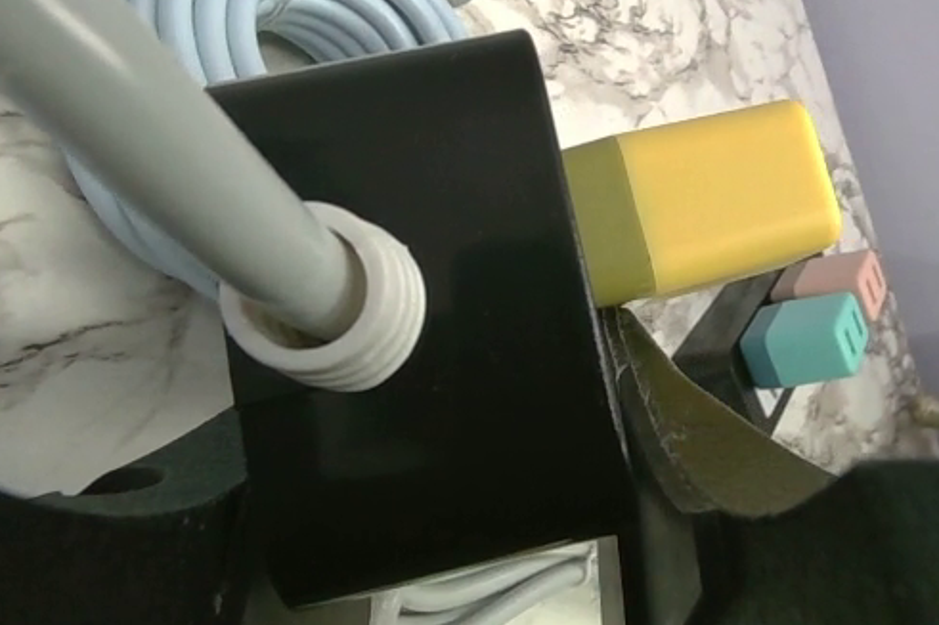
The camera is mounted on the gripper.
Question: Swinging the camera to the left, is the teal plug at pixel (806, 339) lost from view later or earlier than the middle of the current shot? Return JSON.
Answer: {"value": "earlier"}

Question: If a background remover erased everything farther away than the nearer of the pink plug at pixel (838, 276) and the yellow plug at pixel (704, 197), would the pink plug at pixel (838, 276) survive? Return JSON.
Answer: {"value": "no"}

